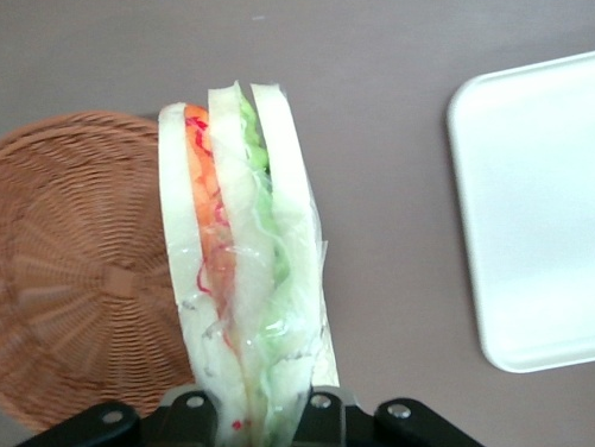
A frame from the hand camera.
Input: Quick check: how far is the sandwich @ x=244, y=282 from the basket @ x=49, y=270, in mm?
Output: about 345 mm
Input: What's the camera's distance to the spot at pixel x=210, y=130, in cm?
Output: about 16.6 cm
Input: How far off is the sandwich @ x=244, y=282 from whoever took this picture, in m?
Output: about 0.140 m
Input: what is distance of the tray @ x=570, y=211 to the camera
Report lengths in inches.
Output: about 15.5 in
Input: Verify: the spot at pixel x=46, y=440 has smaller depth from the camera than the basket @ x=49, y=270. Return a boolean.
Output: true
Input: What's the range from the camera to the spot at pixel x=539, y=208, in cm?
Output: about 39.4 cm
